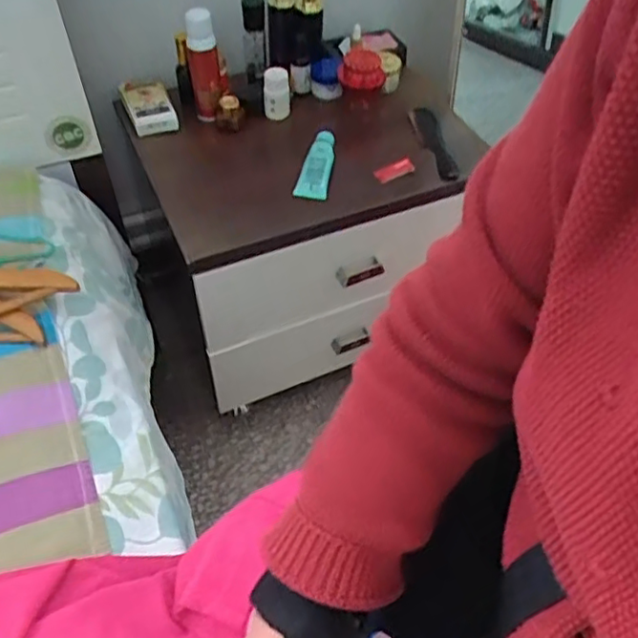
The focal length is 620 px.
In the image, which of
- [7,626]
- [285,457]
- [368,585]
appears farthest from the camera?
[285,457]

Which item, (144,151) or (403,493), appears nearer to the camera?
(403,493)

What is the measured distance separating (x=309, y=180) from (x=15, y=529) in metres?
0.570

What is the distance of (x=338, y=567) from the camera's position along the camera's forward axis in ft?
1.113

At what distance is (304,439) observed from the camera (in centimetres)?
114.1

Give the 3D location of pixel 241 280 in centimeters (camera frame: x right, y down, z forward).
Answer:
(-10.6, -5.3, 85.2)

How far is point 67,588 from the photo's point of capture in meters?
0.469

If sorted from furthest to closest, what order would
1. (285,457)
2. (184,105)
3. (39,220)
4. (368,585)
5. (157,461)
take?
(285,457) > (184,105) > (39,220) > (157,461) > (368,585)

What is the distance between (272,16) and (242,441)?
712mm

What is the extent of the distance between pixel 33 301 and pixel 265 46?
53.2 centimetres

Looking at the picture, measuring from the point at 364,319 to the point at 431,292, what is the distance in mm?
700

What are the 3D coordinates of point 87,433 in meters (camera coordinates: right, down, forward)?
(-0.217, 0.107, 0.584)

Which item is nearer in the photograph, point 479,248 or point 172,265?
point 479,248

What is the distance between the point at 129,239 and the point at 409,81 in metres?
0.595

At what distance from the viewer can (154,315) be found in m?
1.212

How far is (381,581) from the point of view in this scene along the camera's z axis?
353 mm

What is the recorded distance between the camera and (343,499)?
35.4cm

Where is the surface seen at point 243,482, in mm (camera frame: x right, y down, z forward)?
(-134, 289, 1101)

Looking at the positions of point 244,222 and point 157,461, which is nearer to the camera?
point 157,461

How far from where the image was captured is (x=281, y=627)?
1.127 feet

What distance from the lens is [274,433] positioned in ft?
3.793

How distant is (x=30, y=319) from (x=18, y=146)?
1.069 ft

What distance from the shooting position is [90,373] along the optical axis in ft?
2.054
